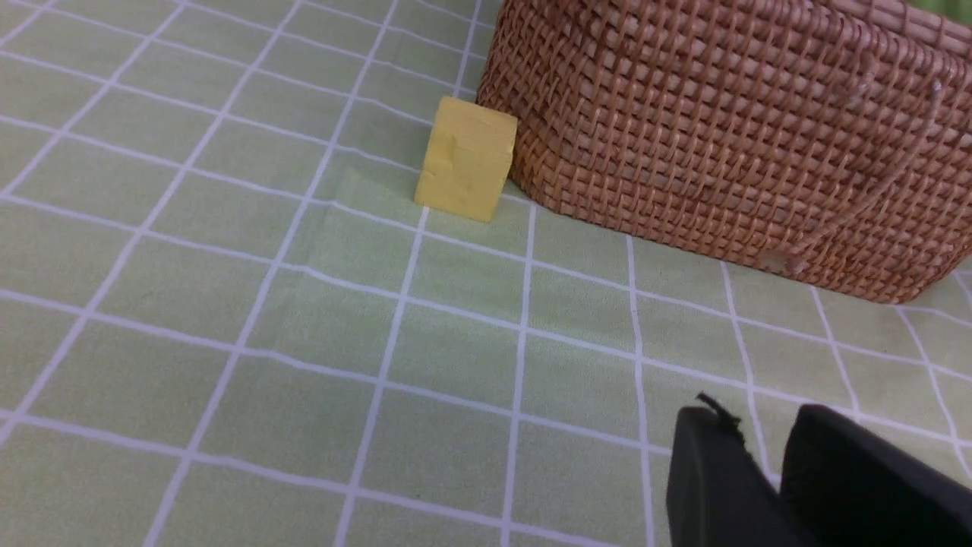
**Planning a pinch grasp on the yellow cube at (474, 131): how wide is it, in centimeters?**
About 3.3 cm.

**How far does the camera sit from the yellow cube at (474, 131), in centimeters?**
About 27.3 cm.

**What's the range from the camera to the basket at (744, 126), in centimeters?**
About 27.0 cm.

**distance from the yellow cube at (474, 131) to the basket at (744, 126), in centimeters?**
About 10.6 cm.

